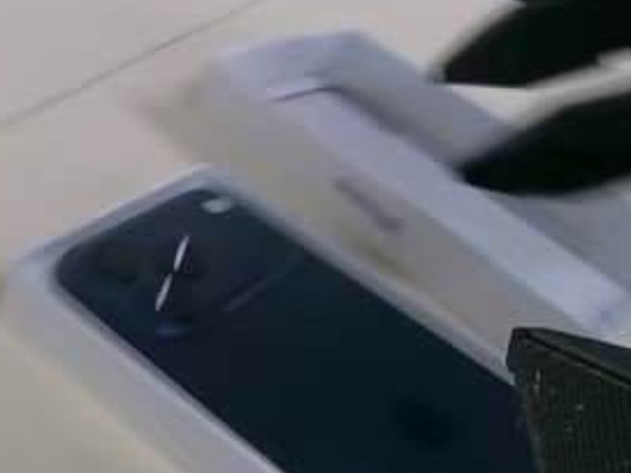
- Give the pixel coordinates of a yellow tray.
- Yellow tray not visible.
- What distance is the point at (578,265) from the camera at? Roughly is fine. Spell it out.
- Three hundred seventy-one millimetres.
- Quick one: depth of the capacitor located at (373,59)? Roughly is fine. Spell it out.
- No capacitor in this image.
